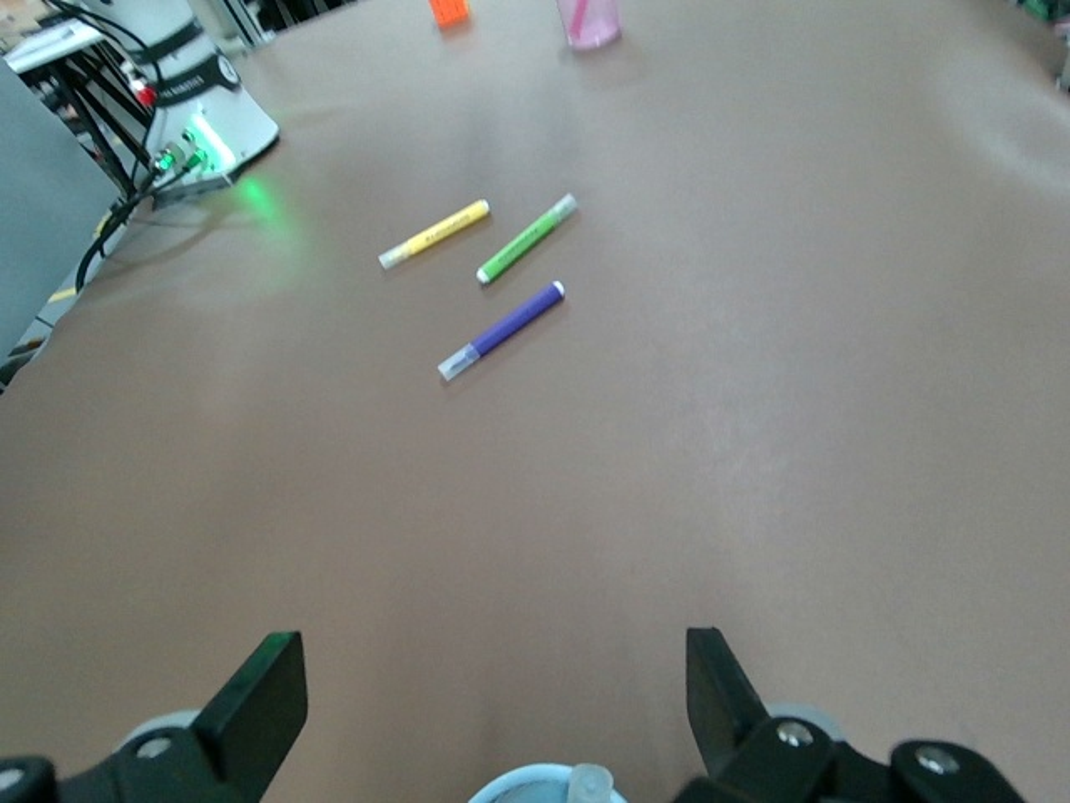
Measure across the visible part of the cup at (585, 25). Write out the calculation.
True size ≈ 7.8 cm
Opposite edges: (564, 25), (619, 25)
Apparent size = 619 − 564 = 55 px
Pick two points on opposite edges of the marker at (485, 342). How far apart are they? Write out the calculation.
True size ≈ 13.1 cm
Opposite edges: (441, 374), (562, 287)
Apparent size = √((562 − 441)² + (374 − 287)²) = 149 px
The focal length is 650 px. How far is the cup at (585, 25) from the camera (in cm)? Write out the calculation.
Depth = focal length × true size ÷ apparent size = 650 × 7.8 ÷ 55 = 92.2 cm
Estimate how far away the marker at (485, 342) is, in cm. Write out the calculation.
Depth = focal length × true size ÷ apparent size = 650 × 13.1 ÷ 149 = 57.1 cm
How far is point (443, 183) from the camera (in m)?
0.792
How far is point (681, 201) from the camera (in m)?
0.619
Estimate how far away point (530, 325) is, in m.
0.572
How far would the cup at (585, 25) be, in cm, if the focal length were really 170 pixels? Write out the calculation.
Depth = focal length × true size ÷ apparent size = 170 × 7.8 ÷ 55 = 24.1 cm
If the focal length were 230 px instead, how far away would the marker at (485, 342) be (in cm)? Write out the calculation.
Depth = focal length × true size ÷ apparent size = 230 × 13.1 ÷ 149 = 20.2 cm
